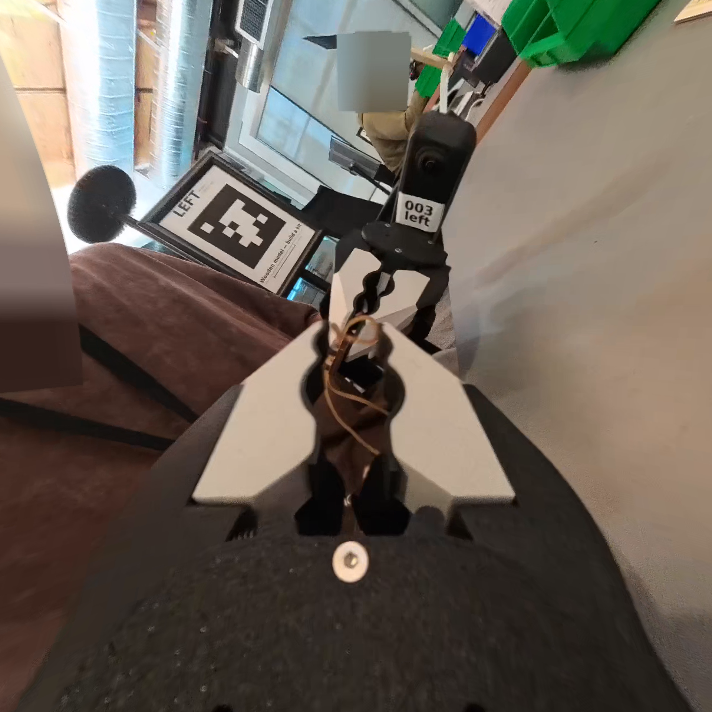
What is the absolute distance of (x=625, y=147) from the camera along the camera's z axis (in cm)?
21.9

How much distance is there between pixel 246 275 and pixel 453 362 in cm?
51.4

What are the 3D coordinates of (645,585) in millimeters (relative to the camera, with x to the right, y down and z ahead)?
(98, 77, 101)

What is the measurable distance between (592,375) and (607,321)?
0.033m

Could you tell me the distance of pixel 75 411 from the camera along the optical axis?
8.91 inches

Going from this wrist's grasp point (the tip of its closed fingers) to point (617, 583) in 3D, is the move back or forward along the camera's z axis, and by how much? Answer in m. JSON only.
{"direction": "back", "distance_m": 0.102}

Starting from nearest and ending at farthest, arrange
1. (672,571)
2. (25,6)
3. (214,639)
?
1. (214,639)
2. (672,571)
3. (25,6)

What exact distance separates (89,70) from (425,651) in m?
3.472

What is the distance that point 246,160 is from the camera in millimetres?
4665

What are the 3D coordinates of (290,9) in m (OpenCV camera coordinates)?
(-0.818, -4.357, 3.756)

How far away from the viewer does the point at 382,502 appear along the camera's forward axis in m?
0.239

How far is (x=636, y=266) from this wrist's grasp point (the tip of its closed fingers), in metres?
0.157

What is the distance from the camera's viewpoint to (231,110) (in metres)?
4.208

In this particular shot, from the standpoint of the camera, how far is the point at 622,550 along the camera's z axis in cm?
11.0

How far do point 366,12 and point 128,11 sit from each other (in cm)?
294.1

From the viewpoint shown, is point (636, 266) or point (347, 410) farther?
point (347, 410)

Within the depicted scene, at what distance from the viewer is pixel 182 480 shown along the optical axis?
66mm

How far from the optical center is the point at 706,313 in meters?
0.124

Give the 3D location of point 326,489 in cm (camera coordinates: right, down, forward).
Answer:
(-2.6, 11.8, 26.5)

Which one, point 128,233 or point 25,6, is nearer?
point 25,6

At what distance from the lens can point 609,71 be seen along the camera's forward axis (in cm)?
29.2

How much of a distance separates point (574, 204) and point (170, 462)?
12.28 inches

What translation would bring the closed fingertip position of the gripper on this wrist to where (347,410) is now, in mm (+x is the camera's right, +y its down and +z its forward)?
(-9, 81, 208)

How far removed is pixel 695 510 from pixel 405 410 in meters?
0.106

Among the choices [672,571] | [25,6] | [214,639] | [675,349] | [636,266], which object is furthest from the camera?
[25,6]

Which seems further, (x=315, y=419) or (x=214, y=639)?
(x=315, y=419)

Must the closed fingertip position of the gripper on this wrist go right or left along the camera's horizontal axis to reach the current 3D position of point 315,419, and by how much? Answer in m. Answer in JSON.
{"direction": "left", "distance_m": 0.045}
